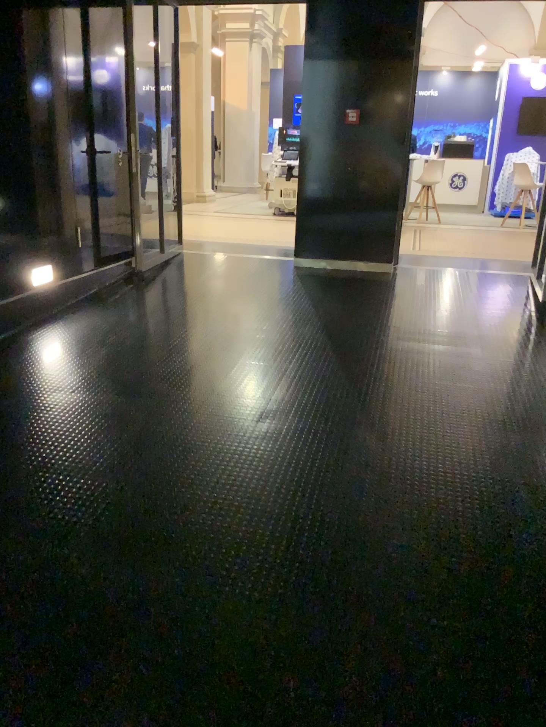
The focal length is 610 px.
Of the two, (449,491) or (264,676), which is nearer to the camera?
(264,676)

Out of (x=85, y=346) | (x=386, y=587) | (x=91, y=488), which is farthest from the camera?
(x=85, y=346)

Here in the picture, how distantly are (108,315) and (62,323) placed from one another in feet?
1.12

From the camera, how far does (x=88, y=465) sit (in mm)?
2691

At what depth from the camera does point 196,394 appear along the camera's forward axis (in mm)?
3375

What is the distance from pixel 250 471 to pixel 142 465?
483mm

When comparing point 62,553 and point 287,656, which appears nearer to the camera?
point 287,656

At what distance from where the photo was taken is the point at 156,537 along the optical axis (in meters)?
2.26

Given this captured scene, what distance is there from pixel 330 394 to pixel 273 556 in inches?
53.4

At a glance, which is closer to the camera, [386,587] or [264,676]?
[264,676]

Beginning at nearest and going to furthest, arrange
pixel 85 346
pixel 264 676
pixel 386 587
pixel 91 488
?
pixel 264 676, pixel 386 587, pixel 91 488, pixel 85 346

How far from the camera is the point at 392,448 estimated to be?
2877 mm

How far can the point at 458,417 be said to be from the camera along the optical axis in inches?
125

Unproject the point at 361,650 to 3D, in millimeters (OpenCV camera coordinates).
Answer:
(263, 871, 1789)

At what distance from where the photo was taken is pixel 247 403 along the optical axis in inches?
130

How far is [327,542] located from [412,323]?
2.58m

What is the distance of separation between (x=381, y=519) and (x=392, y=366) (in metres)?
1.53

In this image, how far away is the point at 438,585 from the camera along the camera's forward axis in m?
2.06

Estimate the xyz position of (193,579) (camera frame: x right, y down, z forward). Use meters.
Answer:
(-0.27, 0.76, 2.05)

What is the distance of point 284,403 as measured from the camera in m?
3.30

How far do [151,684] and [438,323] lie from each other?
11.3ft

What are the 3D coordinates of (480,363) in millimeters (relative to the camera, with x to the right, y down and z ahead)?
(1322, 51, 3840)

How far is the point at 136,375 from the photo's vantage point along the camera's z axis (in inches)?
142
